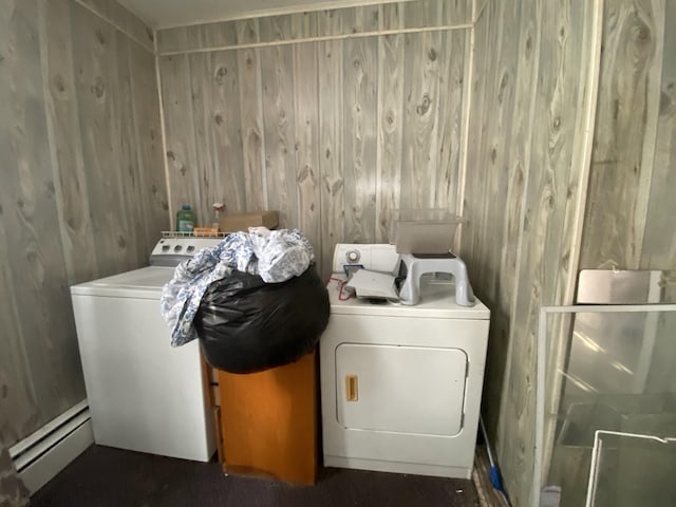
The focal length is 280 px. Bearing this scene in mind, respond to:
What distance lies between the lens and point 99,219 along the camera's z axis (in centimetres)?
152

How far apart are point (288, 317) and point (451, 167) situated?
1392mm

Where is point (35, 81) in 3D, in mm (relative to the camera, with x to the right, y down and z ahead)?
(-1315, -746, 1229)

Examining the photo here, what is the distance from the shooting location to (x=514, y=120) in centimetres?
114

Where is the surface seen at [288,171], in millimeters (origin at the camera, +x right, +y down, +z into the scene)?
(-327, -545, 1883)

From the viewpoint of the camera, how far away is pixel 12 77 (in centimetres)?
115

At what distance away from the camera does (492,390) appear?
133 cm

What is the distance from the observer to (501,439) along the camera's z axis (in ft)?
3.95

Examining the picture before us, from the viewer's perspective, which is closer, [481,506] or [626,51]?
[626,51]

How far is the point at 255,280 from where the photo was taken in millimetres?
946

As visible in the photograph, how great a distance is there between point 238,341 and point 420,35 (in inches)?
74.5

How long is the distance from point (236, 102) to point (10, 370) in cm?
176

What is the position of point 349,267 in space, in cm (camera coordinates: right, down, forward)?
(6, 8, 155)

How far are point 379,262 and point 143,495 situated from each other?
148 cm

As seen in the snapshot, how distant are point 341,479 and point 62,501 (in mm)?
1160

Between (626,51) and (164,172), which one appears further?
(164,172)

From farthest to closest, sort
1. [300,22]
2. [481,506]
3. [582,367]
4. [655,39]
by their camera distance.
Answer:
[300,22]
[481,506]
[582,367]
[655,39]

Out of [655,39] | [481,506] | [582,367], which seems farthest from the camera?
[481,506]

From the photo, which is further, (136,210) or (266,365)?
(136,210)

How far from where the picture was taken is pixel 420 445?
1.23 meters

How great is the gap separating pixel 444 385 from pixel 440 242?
2.02ft

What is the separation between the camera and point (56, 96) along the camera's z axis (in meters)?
1.31

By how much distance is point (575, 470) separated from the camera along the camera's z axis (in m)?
0.92
